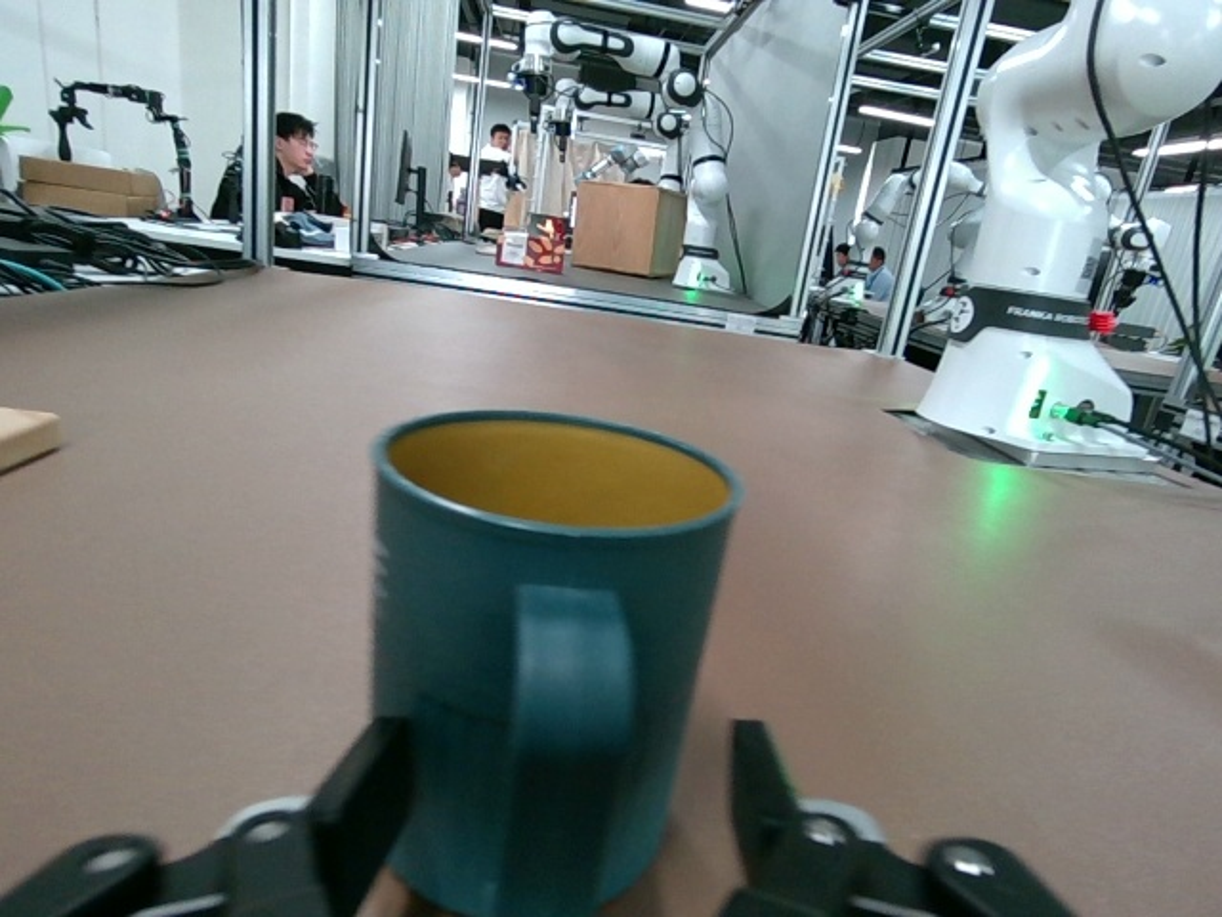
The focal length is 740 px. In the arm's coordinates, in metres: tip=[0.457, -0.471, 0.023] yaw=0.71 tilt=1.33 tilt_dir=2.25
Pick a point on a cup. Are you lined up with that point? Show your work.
Cup: pixel (552, 575)
Where the gripper would land if it went straight down: (555, 857)
Gap right in the image: about -0.007 m
Gap up in the image: about -0.027 m (as if seen from straight overhead; perspective puts the point's pixel above the landing spot)
Image right, in the arm's axes = (cos(yaw), sin(yaw)) = (cos(0.71), sin(0.71)) = (0.758, 0.652)
Image up, in the arm's axes = (-sin(yaw), cos(yaw)) = (-0.652, 0.758)
Move = gap right * image right + gap up * image up = -0.007 * (0.758, 0.652) + (-0.027) * (-0.652, 0.758) = (0.012, -0.025) m
Goal = tip + move = (0.457, -0.471) + (0.012, -0.025) = (0.469, -0.496) m
Distance to move = sqrt(0.012^2 + (-0.025)^2) = 0.028 m
Lined up (within 0.02 m)? 0.028 >= 0.02, so no
